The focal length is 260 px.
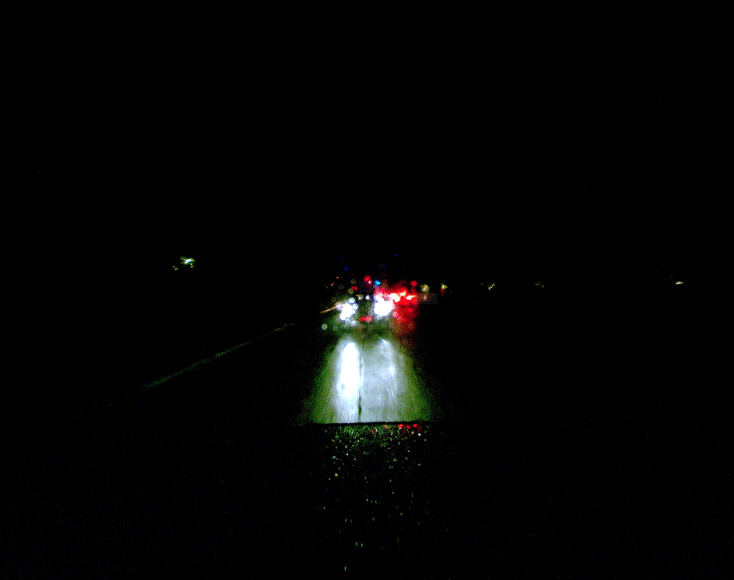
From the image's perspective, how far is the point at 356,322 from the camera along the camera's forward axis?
10634 mm

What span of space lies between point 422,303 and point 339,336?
22548 mm

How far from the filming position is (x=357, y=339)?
9338 mm

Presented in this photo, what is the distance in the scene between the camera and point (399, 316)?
670 inches

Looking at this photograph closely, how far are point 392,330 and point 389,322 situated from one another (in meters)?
2.75

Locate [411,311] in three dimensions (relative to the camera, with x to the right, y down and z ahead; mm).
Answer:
(3286, 1470, 19956)

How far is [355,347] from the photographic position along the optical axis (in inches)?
316

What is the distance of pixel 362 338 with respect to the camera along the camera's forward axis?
9.50 metres

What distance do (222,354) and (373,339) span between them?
15.6ft

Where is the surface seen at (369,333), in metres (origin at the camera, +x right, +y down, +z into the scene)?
(0.05, 1.66, 10.53)

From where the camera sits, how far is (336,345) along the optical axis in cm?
838

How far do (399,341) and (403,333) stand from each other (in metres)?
1.74

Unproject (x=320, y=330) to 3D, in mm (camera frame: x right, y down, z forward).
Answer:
(-2185, 1736, 11851)

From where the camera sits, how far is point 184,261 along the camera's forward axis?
33.4 metres

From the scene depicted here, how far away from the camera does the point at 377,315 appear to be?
11578mm

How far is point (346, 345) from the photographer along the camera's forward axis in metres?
8.28
